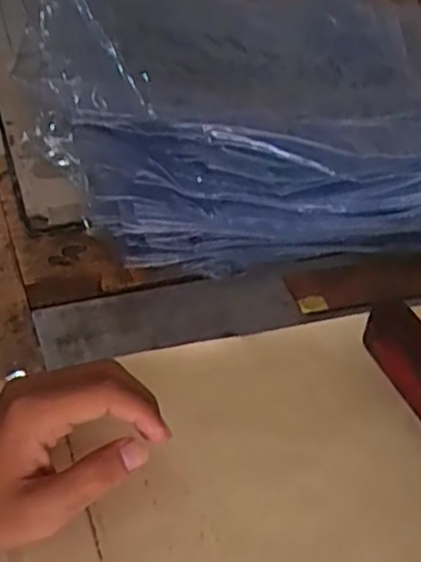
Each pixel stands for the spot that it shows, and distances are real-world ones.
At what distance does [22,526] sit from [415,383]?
0.734 ft

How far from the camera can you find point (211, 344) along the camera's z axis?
1.555 ft

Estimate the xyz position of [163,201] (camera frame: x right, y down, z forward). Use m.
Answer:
(-0.033, -0.057, 0.508)

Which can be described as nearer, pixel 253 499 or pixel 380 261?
pixel 253 499

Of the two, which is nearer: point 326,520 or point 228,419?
point 326,520

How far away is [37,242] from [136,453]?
10.25 inches

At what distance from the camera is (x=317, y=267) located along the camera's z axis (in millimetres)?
559

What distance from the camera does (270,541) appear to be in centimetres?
36.2

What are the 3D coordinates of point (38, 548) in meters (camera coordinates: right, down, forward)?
(-0.089, 0.137, 0.356)

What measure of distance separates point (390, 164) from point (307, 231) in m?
0.079

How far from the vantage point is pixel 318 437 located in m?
0.423

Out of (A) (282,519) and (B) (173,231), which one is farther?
(B) (173,231)

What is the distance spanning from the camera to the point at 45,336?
0.477m

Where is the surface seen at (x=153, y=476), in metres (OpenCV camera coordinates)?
(-0.032, 0.108, 0.384)

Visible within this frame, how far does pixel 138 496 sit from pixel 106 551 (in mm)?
34

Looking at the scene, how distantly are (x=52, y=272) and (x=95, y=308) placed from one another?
0.052m

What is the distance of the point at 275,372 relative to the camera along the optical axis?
18.12 inches

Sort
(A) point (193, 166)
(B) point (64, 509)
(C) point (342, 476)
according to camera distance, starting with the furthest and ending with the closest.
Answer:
1. (A) point (193, 166)
2. (C) point (342, 476)
3. (B) point (64, 509)

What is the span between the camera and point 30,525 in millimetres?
326

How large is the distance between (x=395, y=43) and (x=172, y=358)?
0.472 metres

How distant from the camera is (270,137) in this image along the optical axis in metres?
0.513

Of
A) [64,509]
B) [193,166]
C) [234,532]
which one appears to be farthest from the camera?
[193,166]

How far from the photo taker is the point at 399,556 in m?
0.359
